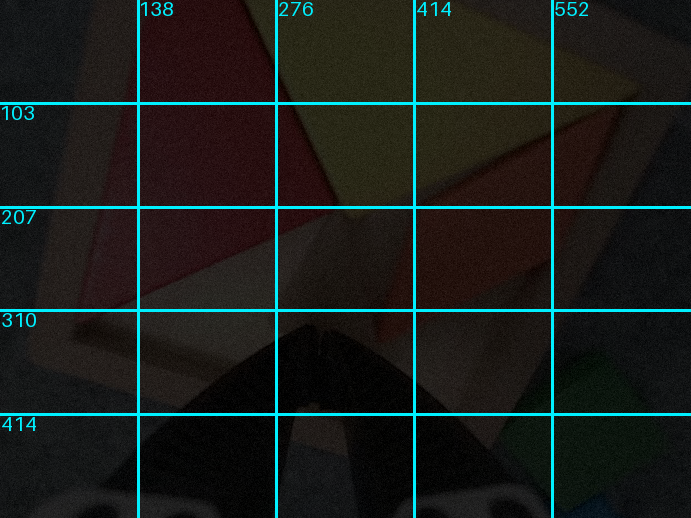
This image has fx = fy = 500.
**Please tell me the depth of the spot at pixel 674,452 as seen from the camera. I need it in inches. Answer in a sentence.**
The spot at pixel 674,452 is at a depth of 5.8 inches.

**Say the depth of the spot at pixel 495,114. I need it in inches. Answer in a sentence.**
The depth of the spot at pixel 495,114 is 4.3 inches.

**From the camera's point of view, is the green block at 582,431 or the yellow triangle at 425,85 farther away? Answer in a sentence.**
Of the yellow triangle at 425,85 and the green block at 582,431, the more remote from the camera is the green block.

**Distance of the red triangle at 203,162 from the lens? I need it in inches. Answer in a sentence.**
By my estimate, the red triangle at 203,162 is 4.4 inches from the camera.

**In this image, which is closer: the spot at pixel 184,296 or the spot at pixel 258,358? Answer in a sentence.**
The nearer to the camera, of the spot at pixel 184,296 and the spot at pixel 258,358, is the spot at pixel 258,358.

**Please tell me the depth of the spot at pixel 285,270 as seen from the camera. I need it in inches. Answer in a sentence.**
The picture puts the spot at pixel 285,270 at a depth of 5.1 inches.

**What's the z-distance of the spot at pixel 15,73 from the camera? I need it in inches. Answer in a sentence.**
The spot at pixel 15,73 has a depth from the camera of 4.5 inches.

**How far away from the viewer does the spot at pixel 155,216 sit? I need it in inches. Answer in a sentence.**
The spot at pixel 155,216 has a depth from the camera of 4.5 inches.

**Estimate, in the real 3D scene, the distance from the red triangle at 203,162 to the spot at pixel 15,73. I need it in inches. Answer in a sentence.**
As the crow flies, the red triangle at 203,162 to the spot at pixel 15,73 is 1.9 inches.

